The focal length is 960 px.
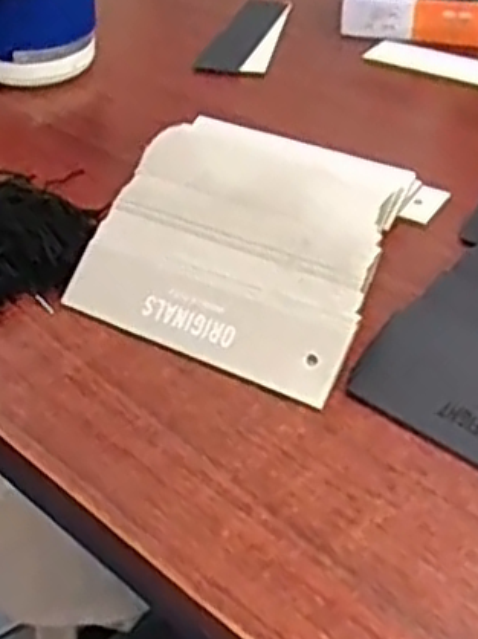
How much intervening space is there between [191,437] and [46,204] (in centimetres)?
14.6

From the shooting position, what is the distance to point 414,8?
0.64m

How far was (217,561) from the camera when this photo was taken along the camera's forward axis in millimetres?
311

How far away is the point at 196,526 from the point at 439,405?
101mm

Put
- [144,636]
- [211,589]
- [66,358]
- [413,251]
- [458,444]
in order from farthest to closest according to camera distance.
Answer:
[144,636] → [413,251] → [66,358] → [458,444] → [211,589]

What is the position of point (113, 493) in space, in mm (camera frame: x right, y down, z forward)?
(-43, 60, 334)

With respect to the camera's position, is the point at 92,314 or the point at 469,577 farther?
the point at 92,314

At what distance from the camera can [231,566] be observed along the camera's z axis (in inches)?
12.19

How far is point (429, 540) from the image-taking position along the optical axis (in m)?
0.32

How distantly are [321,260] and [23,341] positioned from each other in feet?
0.42

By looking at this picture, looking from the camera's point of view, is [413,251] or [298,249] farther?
[413,251]

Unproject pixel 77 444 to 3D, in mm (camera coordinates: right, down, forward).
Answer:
(-59, 45, 349)

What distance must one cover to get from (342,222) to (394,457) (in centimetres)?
11.5

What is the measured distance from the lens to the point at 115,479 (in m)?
0.34

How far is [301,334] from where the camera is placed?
37.5 centimetres

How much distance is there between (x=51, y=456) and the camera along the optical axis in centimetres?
34.5

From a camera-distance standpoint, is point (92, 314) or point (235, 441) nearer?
point (235, 441)

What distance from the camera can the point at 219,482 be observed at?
34.0 centimetres

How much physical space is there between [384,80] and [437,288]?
0.845 feet

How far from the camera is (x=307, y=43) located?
2.175 feet

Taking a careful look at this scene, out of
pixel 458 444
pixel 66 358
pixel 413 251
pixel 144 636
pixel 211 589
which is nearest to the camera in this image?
pixel 211 589

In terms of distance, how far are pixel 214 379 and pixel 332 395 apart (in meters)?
0.05

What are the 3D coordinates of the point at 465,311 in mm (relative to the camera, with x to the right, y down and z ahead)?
(88, -4, 387)
